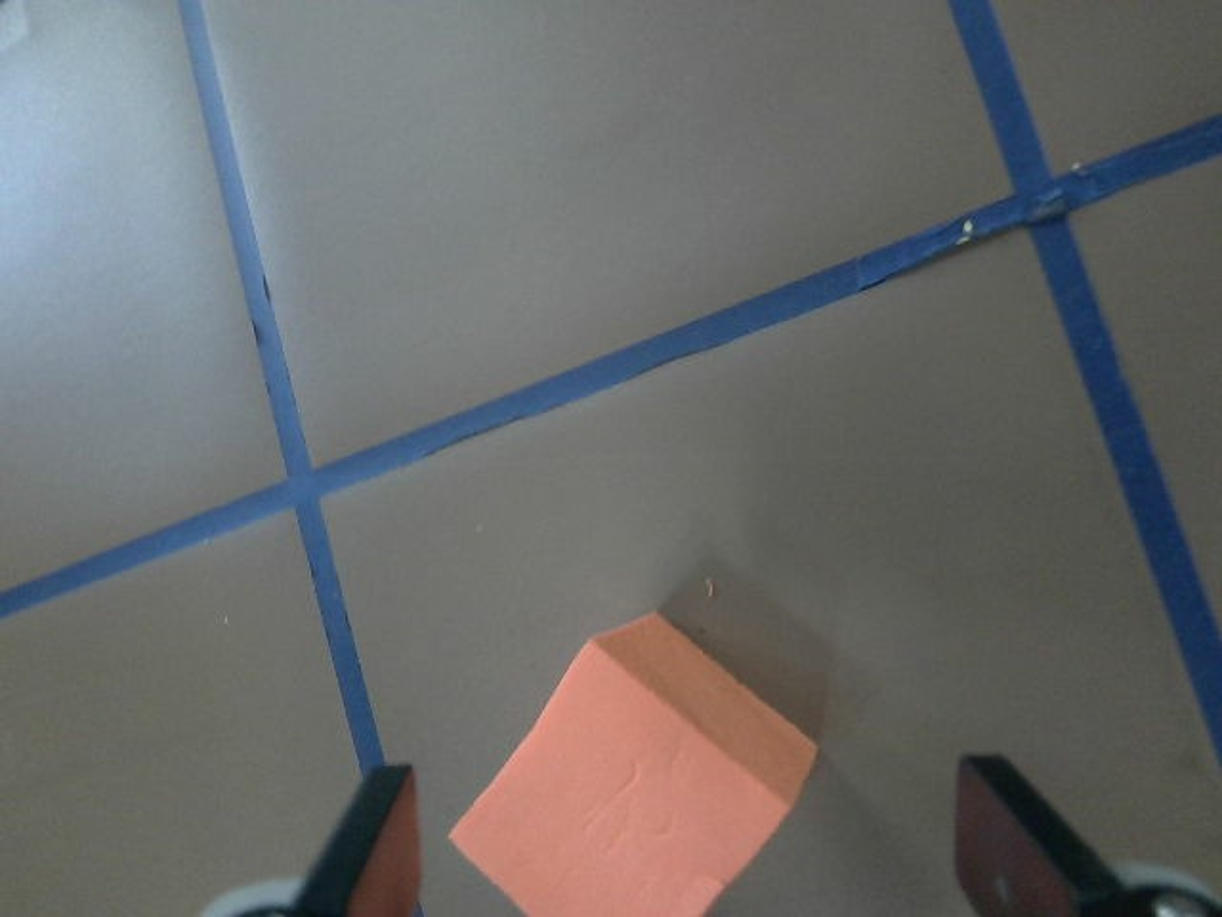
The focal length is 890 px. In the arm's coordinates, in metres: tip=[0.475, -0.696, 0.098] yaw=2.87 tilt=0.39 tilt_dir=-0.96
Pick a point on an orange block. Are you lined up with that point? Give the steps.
Orange block: pixel (655, 774)
Where the gripper would land: (731, 738)
Gap right in the image ~ -0.017 m
Gap up in the image ~ -0.008 m
Image right, in the arm's axes = (cos(yaw), sin(yaw)) = (cos(2.87), sin(2.87)) = (-0.963, 0.268)
Image up, in the arm's axes = (-sin(yaw), cos(yaw)) = (-0.268, -0.963)
Move = gap right * image right + gap up * image up = -0.017 * (-0.963, 0.268) + (-0.008) * (-0.268, -0.963) = (0.019, 0.003) m
New position = tip + move = (0.475, -0.696) + (0.019, 0.003) = (0.494, -0.693) m
Distance to move = sqrt(0.019**2 + 0.003**2) = 0.019 m
Lined up (within 0.02 m)? 0.019 < 0.02, so yes
